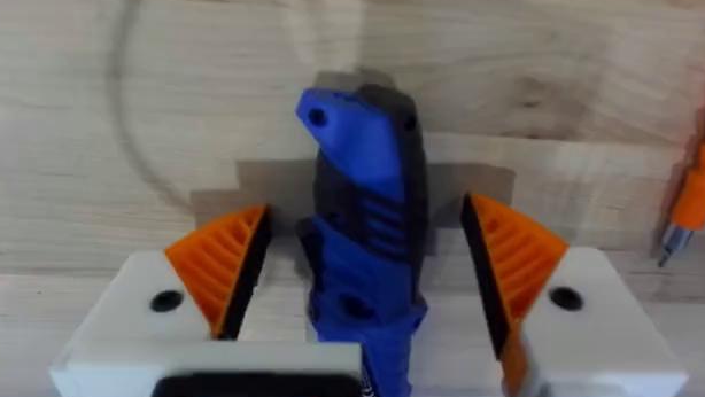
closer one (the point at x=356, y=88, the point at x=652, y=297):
The point at x=356, y=88
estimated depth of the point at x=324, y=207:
0.168 meters
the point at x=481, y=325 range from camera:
0.246 meters
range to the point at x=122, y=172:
0.192 meters
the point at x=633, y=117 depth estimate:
0.190 meters
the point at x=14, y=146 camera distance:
0.184 meters
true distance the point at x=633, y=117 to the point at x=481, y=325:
0.135 meters
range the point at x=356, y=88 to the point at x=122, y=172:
0.113 meters
